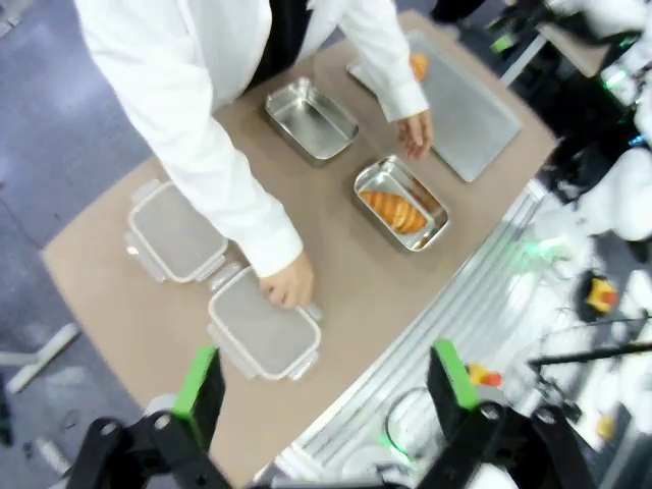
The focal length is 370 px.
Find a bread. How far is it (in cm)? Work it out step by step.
Location: (403, 218)
Edges: (377, 192), (416, 230)
Apparent span = √((416 − 377)² + (230 − 192)²) = 54 px
Real span ≈ 10.9 cm
Depth = focal length × real span ÷ apparent span = 370 × 10.9 ÷ 54 = 74.7 cm
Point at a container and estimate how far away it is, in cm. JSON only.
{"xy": [170, 238], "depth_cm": 64.8}
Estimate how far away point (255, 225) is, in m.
0.539
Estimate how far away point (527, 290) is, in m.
0.911
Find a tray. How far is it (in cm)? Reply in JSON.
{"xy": [316, 126], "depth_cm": 76.8}
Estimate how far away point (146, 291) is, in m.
0.617
